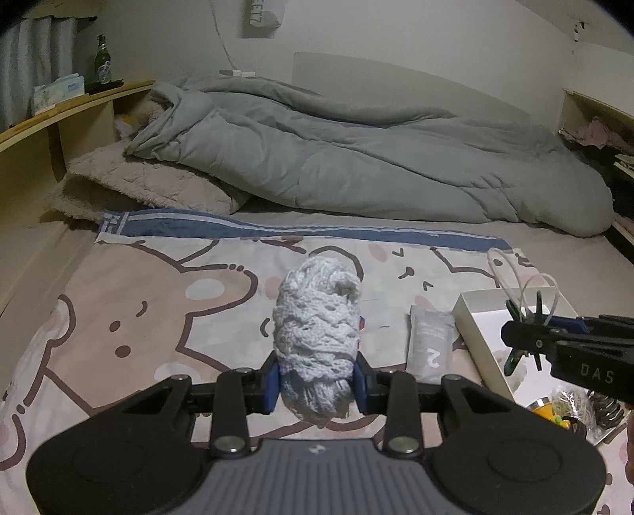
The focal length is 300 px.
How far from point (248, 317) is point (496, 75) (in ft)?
4.853

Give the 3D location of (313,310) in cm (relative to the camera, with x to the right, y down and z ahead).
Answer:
(-0.1, 1.0, 13.2)

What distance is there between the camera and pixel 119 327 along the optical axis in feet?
1.224

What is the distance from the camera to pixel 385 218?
731 mm

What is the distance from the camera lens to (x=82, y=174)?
1.516ft

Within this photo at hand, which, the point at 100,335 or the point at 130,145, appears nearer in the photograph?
the point at 100,335

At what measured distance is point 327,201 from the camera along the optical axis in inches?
27.23

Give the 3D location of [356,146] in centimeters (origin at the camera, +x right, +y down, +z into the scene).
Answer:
(11.1, -38.7, 73.7)

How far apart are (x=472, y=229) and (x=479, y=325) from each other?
0.396 m

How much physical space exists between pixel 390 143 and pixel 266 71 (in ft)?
2.022

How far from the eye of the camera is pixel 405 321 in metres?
0.453

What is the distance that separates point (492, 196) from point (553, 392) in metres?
0.625

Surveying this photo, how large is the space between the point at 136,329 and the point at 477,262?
66.8 cm

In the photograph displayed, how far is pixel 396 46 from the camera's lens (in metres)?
0.863

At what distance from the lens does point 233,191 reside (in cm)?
66.6

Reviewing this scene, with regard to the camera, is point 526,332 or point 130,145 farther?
point 130,145

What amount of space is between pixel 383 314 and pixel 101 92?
38.32 inches

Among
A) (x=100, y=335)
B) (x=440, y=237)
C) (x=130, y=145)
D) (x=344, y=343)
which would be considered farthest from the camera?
(x=440, y=237)

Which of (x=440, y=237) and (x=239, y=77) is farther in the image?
(x=239, y=77)

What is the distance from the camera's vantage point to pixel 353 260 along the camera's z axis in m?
0.529

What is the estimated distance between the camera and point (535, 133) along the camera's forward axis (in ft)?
2.988

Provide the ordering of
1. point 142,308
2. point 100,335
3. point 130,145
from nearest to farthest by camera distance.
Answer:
1. point 100,335
2. point 142,308
3. point 130,145

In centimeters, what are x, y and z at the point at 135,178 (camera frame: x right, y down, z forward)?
(-38.3, -23.3, 51.1)
